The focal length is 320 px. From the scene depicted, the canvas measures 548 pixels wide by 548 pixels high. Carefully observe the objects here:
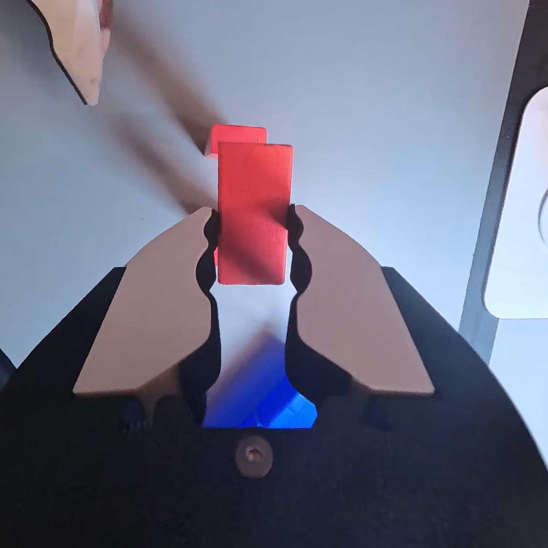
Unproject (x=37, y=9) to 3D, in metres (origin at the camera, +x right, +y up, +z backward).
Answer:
(-0.096, 0.107, -0.108)

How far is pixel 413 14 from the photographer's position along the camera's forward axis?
24.0 cm

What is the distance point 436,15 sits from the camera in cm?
24.4

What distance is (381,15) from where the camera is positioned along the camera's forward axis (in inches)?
9.22

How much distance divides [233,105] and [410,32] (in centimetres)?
15.9

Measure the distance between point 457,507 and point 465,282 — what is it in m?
0.33

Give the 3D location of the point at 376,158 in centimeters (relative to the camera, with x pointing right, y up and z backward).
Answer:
(8.7, 10.4, -27.2)

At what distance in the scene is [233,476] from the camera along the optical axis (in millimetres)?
52

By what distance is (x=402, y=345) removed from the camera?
2.99 inches

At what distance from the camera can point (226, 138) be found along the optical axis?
15.5cm

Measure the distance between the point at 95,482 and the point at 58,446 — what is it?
1.3 cm

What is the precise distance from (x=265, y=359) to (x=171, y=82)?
247mm

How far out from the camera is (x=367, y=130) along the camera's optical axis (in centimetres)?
26.2

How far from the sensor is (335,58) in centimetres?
23.6

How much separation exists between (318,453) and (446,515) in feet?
0.06

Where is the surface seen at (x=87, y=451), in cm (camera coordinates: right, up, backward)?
(-3.1, -2.8, -5.6)

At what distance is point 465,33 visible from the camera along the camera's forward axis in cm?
25.5
